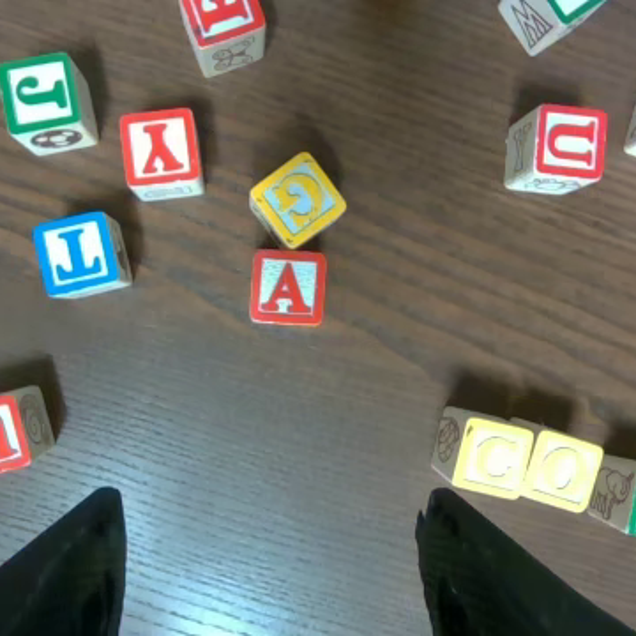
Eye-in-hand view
Would the claim 'the yellow-topped cube seen at (297, 204) sits to the left of the red-lettered cube seen at (156, 133) from the camera's view' be a mistake?
Options: yes | no
=> yes
Pushing it toward the image centre, which direction does the red-lettered cube seen at (156, 133) go: right or left?
Options: left | right
=> right
